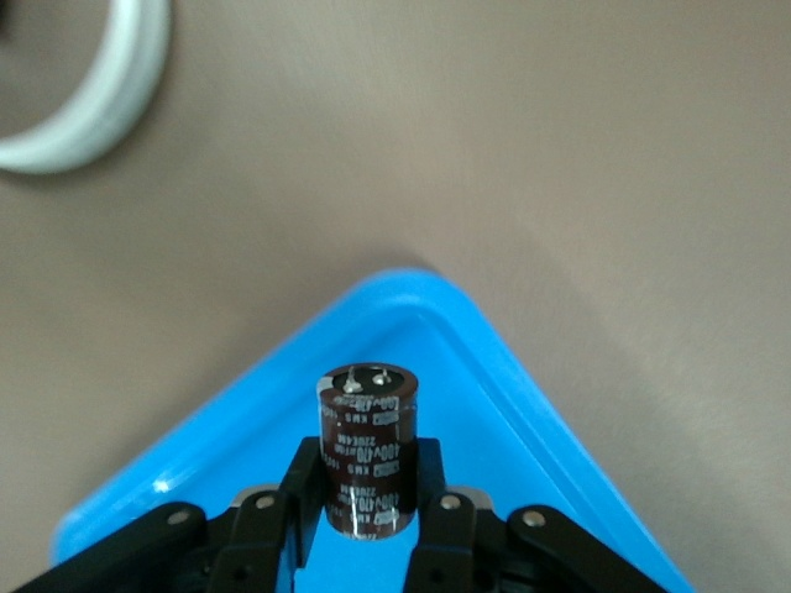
> Along its longest axis, how long is the capacitor in mm?
Roughly 52 mm at its longest.
> Do you know how wide the capacitor is in mm?
28 mm, roughly.
